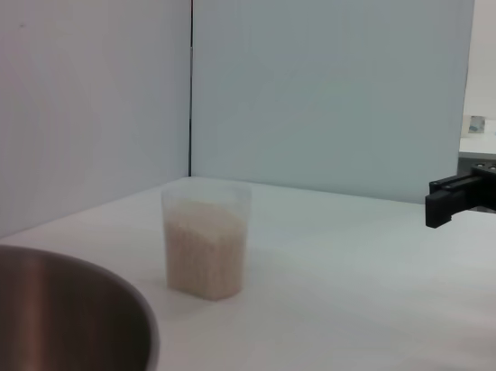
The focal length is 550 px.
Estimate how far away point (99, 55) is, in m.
0.64
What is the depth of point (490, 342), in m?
0.36
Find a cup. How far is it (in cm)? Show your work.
Position in the image: (206, 211)
Endpoints: (164, 235), (245, 243)
Span in the image = √((245 - 164)² + (243 - 235)²) = 81 px
True span ≈ 6.4 cm
Depth = focal length · true span / span in the image = 550 · 6.4 / 81 = 43.5 cm
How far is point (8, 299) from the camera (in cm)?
29.6
